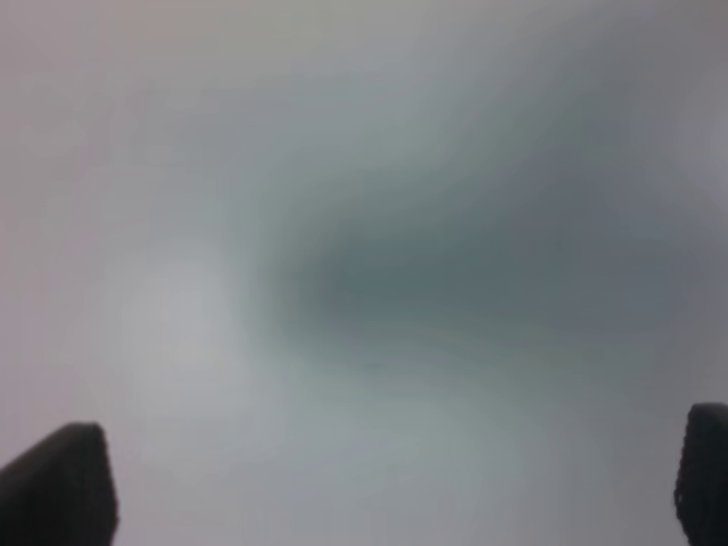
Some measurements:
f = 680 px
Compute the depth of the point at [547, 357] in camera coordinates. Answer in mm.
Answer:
about 232 mm
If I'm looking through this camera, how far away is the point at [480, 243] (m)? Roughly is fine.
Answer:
about 0.23 m
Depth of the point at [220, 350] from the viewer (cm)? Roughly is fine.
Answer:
about 24 cm
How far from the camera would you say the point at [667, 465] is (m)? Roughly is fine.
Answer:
about 0.23 m
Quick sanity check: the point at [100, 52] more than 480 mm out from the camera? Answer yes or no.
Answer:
no
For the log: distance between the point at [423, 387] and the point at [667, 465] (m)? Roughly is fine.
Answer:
about 0.09 m
